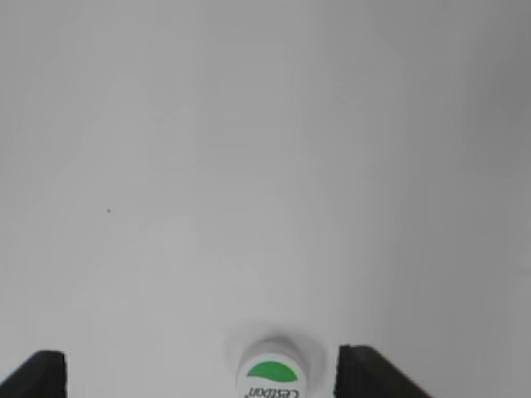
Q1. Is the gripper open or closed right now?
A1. The gripper is open.

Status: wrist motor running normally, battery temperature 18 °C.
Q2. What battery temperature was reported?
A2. 18 °C

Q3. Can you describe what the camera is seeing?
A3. The view shows a plain, pale grey surface that is mostly empty, with a tiny dark speck on it. Near the bottom edge there is a round white object with a green shape and dark lettering on its top. Dark gripper fingertips show at the bottom of the picture.

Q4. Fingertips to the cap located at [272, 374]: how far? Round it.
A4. Around 14 cm to the cap located at [272, 374].

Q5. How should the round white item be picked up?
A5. Grip it gently by its sides.

